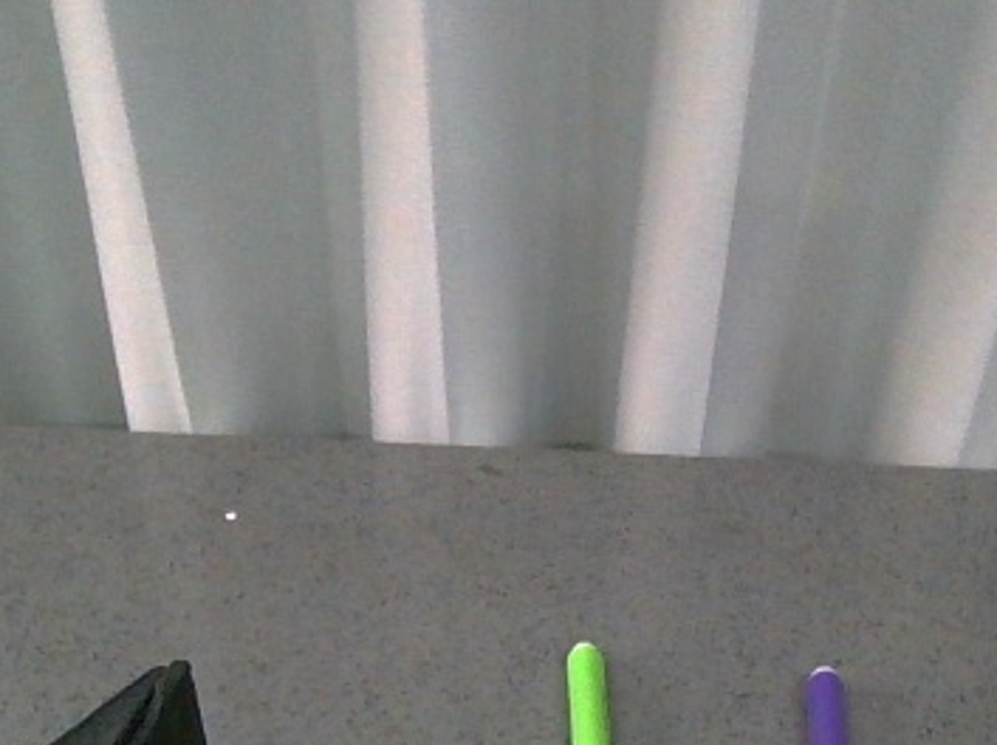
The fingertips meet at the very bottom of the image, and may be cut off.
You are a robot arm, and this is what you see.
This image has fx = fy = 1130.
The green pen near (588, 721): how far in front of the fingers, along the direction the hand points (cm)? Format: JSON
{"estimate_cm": 27.1}

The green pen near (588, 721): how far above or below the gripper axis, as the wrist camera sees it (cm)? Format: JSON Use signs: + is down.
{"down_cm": 24.7}

